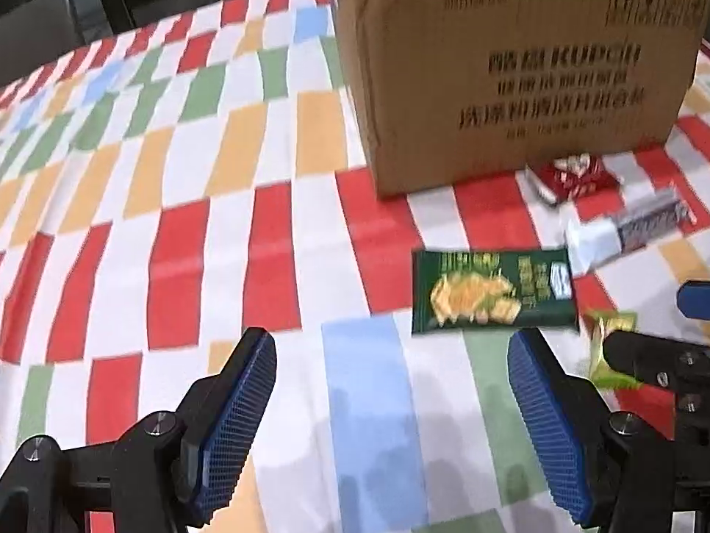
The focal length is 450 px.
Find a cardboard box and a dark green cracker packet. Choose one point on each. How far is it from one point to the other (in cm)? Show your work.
Cardboard box: pixel (513, 37), depth ≈ 21.1 cm
Dark green cracker packet: pixel (460, 289), depth ≈ 22.5 cm
Difference in the image plane ≈ 13.1 cm
Depth difference = 22.5 − 21.1 = 1.4 cm
Distance = √(difference in the image plane² + depth difference²) = √(13.1² + 1.4²) = 13.2 cm
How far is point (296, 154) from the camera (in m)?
0.32
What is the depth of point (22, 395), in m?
0.20
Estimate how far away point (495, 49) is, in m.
0.21
